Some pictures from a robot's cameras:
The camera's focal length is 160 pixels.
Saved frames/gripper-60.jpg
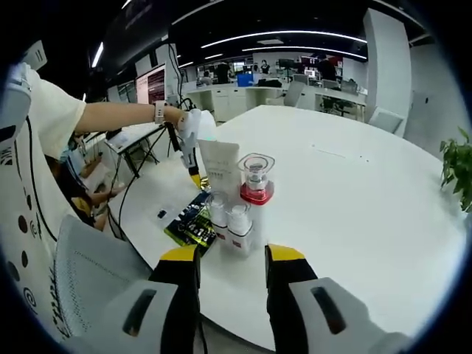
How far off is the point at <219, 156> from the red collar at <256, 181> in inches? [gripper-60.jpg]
Approx. 2.0 inches.

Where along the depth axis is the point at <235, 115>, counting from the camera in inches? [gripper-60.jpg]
Approx. 107.8 inches.

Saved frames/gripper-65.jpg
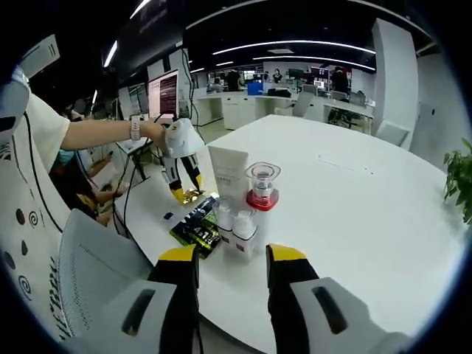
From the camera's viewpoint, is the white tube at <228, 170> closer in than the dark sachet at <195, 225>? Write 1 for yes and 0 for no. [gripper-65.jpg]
1

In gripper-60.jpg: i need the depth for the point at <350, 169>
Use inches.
Approx. 15.3 inches.

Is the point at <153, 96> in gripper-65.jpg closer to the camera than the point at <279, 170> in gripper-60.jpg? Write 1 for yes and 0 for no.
0

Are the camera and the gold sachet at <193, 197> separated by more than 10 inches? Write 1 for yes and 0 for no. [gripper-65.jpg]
1

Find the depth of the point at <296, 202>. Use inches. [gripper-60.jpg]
Approx. 12.8 inches.

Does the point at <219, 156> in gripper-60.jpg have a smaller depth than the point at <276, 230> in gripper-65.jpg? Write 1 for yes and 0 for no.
1

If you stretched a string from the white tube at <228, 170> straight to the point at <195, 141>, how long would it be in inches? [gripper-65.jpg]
Approx. 5.1 inches.

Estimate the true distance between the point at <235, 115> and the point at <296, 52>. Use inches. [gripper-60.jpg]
Approx. 139.0 inches.

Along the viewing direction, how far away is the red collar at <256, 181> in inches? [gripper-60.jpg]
Approx. 7.0 inches.

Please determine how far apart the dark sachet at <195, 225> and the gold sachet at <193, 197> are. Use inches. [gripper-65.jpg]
Approx. 3.6 inches.

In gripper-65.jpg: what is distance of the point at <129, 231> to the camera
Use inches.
Approx. 12.6 inches.

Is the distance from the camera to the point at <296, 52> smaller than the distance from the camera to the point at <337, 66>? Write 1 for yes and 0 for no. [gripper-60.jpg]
0

